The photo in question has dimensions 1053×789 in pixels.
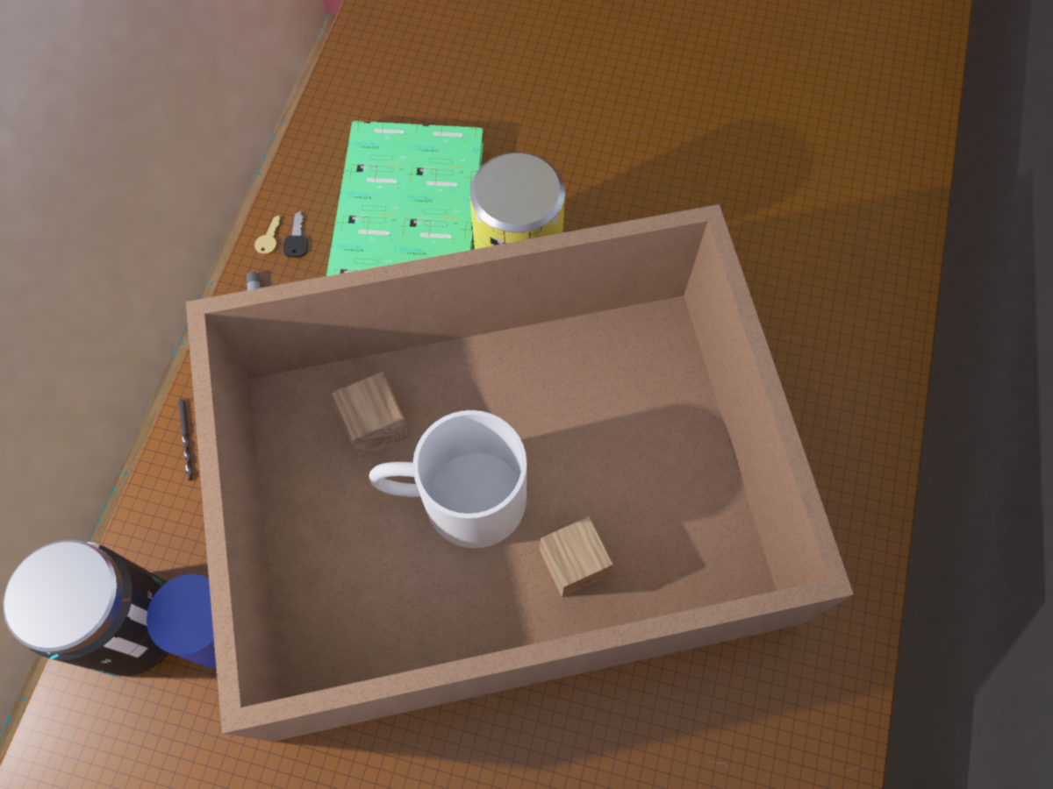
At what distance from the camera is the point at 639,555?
0.727 meters

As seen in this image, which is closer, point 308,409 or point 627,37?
point 308,409

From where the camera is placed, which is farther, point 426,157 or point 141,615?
point 426,157

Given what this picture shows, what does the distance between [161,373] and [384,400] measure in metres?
0.876

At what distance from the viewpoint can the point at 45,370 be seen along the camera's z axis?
1.177 m

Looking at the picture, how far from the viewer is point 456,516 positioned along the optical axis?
0.647 meters

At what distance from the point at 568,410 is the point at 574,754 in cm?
26.4

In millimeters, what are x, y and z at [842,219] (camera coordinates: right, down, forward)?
(284, -157, 847)

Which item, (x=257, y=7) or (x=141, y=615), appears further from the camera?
(x=257, y=7)

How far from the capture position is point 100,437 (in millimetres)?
1342

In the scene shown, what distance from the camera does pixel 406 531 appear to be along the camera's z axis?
73.4 cm

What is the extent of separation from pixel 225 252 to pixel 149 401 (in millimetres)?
282

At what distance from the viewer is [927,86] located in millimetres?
905

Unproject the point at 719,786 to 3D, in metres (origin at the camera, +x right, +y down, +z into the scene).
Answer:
(0.136, 0.278, 0.667)

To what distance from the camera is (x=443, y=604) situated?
2.339 feet

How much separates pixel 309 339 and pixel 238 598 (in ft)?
0.718

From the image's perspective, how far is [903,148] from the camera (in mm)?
877
